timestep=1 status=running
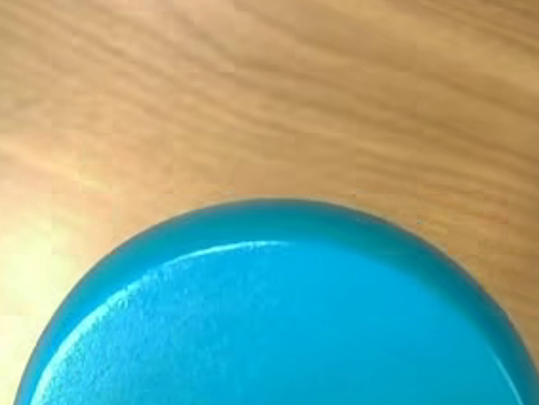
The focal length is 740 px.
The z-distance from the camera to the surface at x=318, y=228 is 7.1cm.
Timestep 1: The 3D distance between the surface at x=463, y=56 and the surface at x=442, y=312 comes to 25.2cm.
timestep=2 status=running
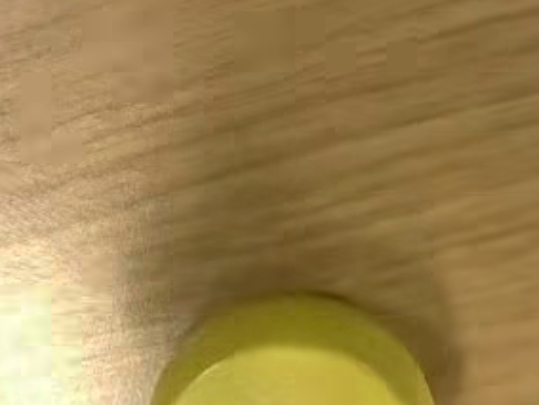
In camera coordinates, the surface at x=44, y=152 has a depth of 12.4cm.
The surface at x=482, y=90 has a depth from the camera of 11.8cm.
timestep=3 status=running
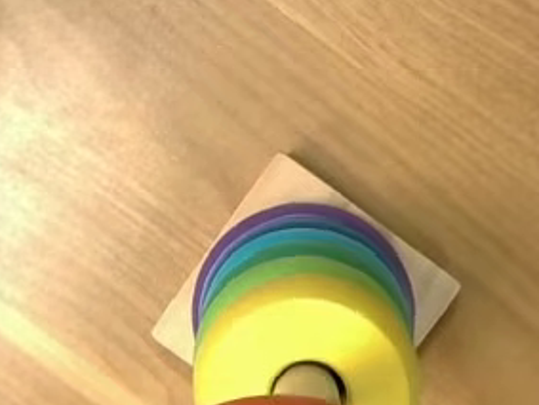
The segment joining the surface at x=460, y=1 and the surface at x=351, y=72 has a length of 4.8cm.
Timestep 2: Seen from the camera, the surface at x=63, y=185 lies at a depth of 12.5cm.
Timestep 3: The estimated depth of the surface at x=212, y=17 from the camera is 28.8cm.
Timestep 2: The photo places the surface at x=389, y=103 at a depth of 11.9cm.
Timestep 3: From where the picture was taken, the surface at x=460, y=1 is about 28.2cm away.
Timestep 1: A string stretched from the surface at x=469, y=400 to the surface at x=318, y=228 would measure 2.2cm.
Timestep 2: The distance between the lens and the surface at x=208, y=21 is 11.9cm.
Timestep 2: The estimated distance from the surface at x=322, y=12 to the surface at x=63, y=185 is 5.1cm.
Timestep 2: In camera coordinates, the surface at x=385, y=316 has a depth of 12.7cm.
